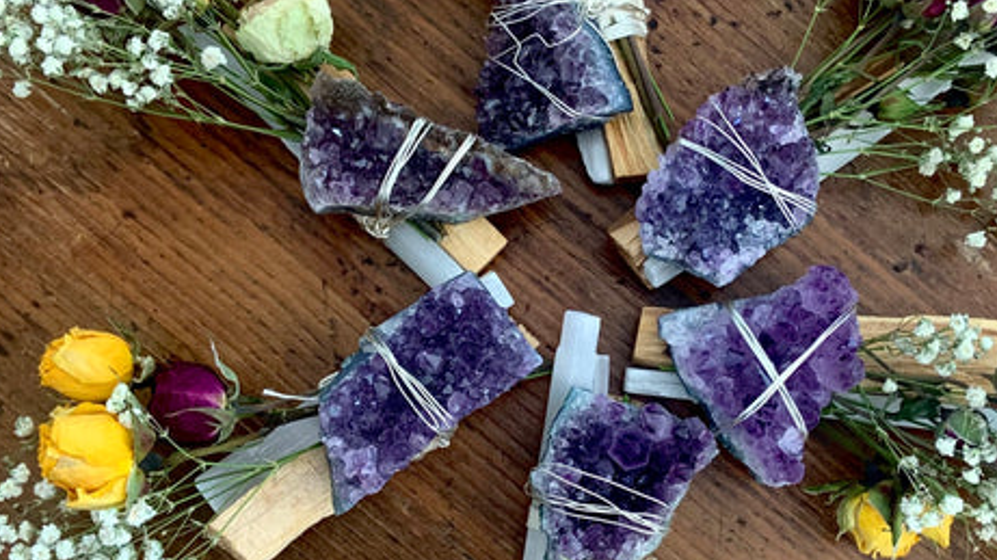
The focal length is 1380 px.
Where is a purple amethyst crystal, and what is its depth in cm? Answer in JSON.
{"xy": [420, 176], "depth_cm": 37.4}
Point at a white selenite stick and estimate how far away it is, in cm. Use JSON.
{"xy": [535, 554], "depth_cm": 38.6}
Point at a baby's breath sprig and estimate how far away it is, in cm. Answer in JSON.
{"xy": [148, 22], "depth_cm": 38.1}
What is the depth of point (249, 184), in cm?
39.5
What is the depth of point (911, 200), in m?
0.400
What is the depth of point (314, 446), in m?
0.378
